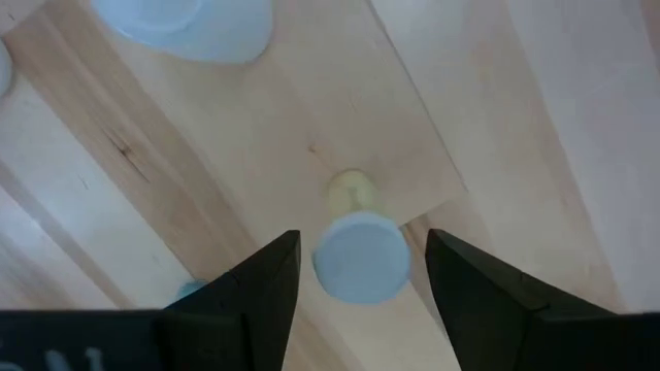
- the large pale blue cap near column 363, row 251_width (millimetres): 26
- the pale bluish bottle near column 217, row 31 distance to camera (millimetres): 86
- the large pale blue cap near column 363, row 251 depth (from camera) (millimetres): 91
